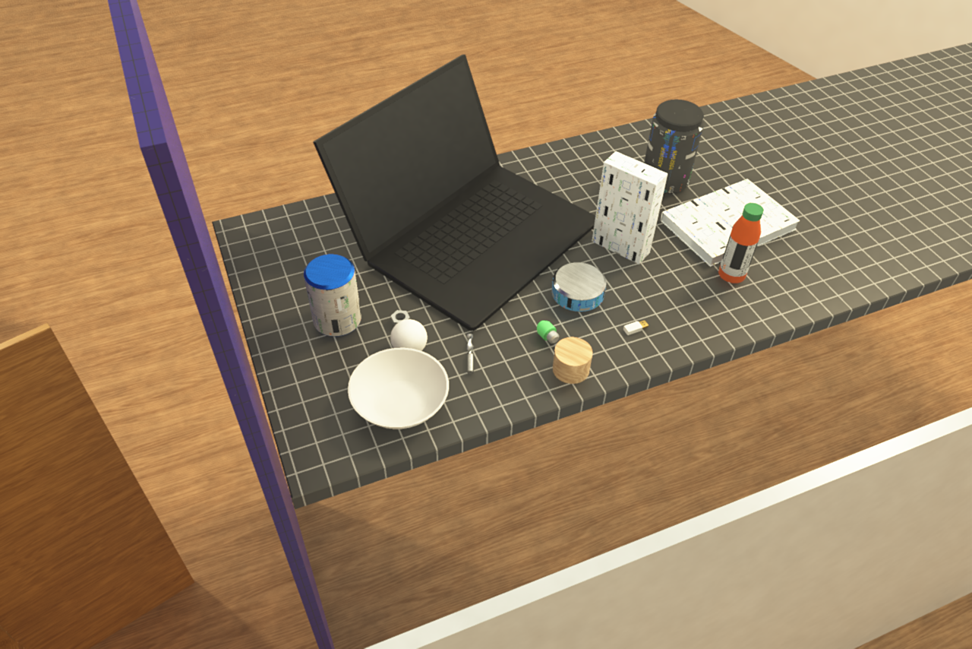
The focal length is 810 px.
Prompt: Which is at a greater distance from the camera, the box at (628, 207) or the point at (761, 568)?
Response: I think the box at (628, 207).

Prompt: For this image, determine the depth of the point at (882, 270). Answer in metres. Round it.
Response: 1.4 meters or so.

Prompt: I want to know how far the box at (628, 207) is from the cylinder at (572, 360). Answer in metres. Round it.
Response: Estimated: 0.3 meters.

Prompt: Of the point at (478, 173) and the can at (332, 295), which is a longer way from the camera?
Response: It's the point at (478, 173).

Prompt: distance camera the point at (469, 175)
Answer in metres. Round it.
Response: 1.5 meters or so.

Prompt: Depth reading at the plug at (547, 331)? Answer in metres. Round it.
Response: Maybe 1.2 meters.

